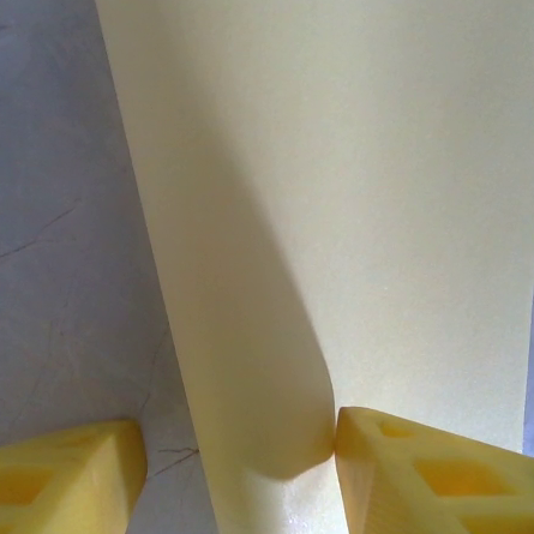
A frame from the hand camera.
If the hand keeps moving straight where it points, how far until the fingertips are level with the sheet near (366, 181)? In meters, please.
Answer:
0.018
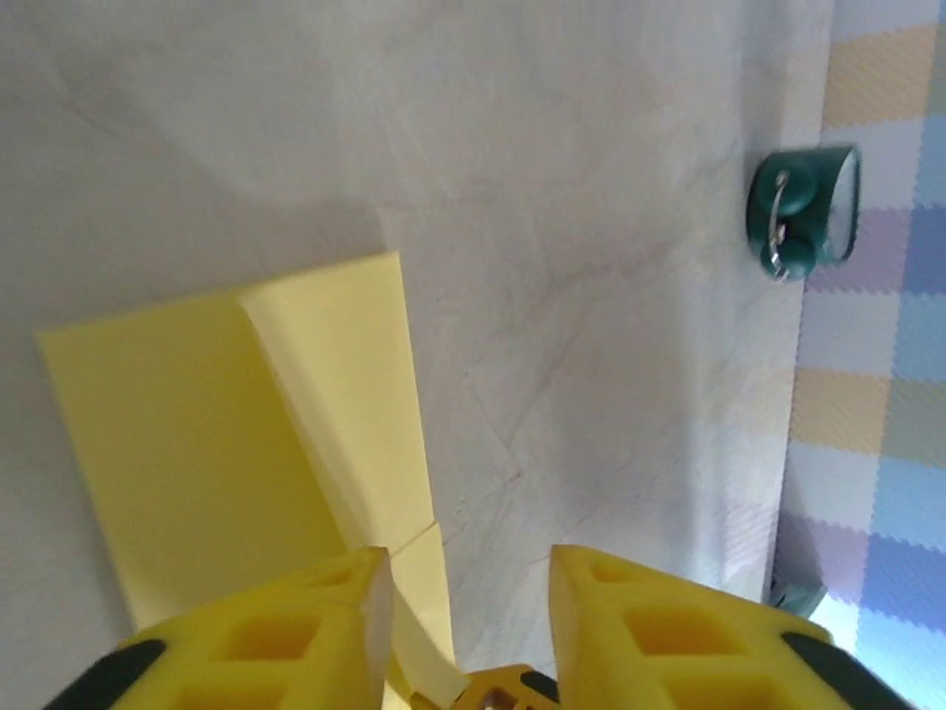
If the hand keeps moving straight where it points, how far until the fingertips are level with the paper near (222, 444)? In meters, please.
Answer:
0.052
